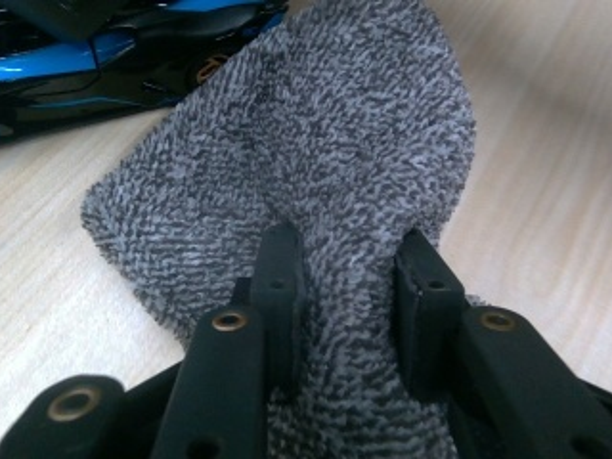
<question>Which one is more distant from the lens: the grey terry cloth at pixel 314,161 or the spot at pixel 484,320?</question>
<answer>the grey terry cloth at pixel 314,161</answer>
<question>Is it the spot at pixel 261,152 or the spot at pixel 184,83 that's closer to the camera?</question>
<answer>the spot at pixel 261,152</answer>
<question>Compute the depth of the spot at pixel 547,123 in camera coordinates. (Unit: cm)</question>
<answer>16.4 cm</answer>
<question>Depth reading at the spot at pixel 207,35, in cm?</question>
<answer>11.2 cm</answer>
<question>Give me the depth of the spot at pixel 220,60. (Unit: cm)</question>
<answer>12.5 cm</answer>
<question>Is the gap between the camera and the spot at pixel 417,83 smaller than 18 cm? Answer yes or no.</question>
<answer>yes</answer>
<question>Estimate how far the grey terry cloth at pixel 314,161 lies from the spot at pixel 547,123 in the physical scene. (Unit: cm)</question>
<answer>12.2 cm</answer>
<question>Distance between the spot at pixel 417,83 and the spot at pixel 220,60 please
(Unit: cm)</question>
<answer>6.4 cm</answer>
